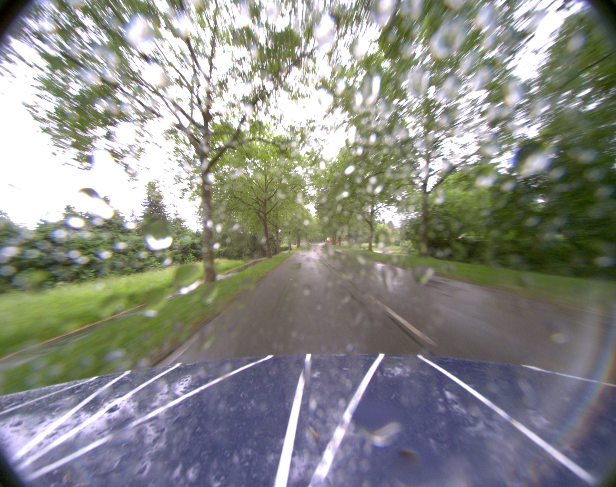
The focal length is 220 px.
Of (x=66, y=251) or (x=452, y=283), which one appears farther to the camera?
(x=66, y=251)

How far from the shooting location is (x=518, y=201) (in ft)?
48.1

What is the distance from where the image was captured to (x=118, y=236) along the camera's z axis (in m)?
23.7

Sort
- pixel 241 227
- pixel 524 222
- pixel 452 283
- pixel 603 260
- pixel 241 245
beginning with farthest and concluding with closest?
pixel 241 245 → pixel 241 227 → pixel 524 222 → pixel 603 260 → pixel 452 283

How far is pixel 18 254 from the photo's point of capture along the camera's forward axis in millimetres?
15270

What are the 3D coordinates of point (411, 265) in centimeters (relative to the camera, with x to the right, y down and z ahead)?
(561, 109, 1186)

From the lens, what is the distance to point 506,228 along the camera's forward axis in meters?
14.7

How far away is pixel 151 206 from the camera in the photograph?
37.4 metres

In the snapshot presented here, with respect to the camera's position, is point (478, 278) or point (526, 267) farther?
point (526, 267)

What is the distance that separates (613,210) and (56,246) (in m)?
35.1

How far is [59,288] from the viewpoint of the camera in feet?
51.8

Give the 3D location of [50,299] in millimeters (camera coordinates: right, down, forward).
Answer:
(-13988, 2864, 11707)

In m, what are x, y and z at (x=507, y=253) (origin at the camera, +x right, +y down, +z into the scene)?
(15.69, 0.58, 17.07)

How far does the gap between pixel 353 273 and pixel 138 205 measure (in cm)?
4238

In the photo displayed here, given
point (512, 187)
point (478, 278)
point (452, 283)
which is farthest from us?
point (512, 187)

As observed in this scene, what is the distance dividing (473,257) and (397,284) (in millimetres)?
17156

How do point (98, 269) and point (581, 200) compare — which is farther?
point (98, 269)

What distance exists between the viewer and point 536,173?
1408cm

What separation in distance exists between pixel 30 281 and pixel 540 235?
33.8 meters

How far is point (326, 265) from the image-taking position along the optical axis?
1578cm

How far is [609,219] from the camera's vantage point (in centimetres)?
996

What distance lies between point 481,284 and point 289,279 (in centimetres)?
743

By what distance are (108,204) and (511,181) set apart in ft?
129
